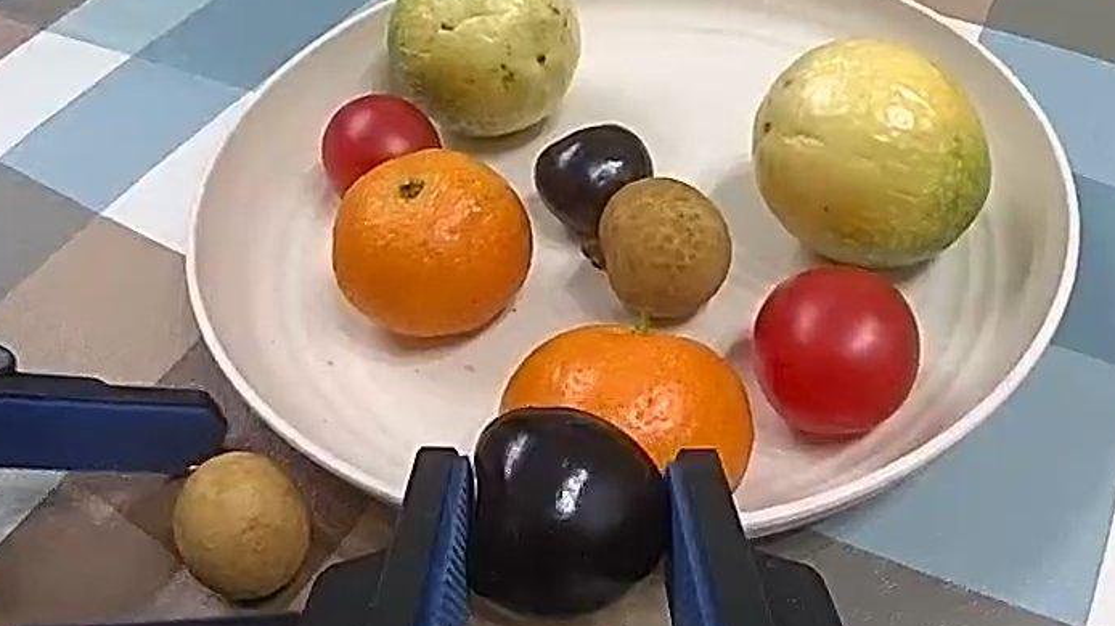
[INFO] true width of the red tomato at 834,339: 1.2 inches
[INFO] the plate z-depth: 11.2 inches
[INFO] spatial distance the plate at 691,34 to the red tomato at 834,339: 5.5 inches
